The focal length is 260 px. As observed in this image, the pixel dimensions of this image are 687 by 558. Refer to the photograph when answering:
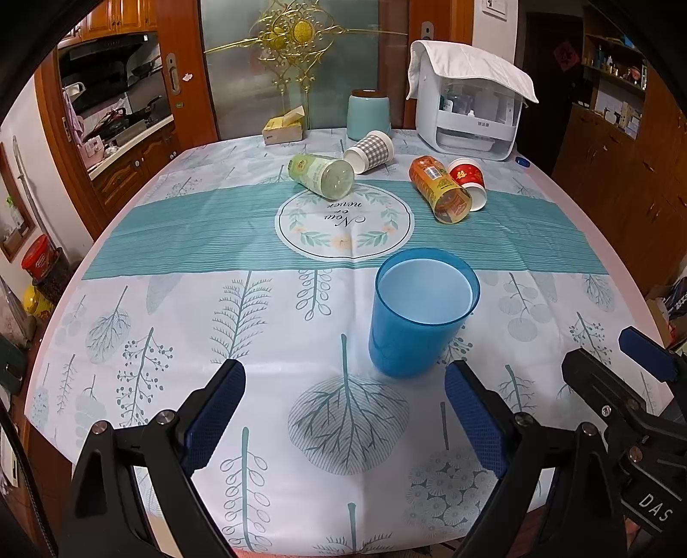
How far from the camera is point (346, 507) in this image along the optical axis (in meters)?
0.152

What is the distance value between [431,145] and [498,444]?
67.5 cm

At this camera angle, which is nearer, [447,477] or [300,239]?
[447,477]

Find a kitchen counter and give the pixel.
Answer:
(130, 144)

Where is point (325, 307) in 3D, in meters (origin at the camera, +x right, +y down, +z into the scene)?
(-0.017, 0.017, 0.273)

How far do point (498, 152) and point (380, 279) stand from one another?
26.29 inches

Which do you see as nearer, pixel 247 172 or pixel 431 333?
pixel 431 333

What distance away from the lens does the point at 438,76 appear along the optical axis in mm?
376

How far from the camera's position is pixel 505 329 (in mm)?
250

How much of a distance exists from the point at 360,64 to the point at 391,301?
78.9cm

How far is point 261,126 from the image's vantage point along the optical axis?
27.48 inches

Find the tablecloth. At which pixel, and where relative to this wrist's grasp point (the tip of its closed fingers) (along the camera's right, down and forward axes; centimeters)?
(180, 300), offset (-19.7, -2.4, 15.0)

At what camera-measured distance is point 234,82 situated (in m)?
0.566

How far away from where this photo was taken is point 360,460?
17.7cm

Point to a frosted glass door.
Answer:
[296, 64]

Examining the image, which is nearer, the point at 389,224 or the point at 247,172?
the point at 389,224

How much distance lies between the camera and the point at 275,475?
0.168m

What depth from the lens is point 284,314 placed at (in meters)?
0.268

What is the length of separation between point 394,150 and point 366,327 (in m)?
0.489

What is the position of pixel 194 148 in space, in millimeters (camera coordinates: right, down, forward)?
(-483, -467, 674)
